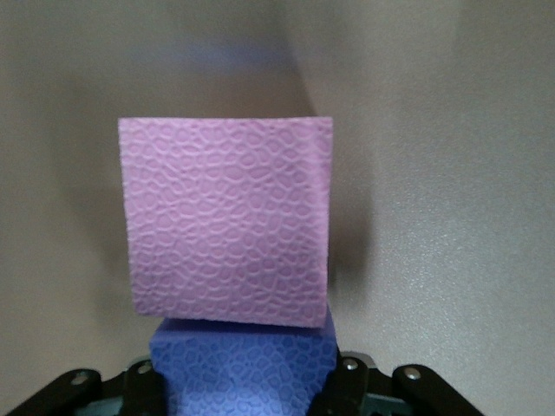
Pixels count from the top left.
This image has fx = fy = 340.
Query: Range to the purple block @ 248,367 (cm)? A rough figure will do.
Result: 11 cm
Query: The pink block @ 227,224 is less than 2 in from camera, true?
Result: no
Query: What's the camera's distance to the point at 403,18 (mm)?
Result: 136 mm
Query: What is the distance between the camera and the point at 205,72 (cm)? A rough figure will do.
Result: 15 cm
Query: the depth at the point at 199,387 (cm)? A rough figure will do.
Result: 11 cm
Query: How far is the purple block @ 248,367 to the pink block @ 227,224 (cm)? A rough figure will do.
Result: 5 cm
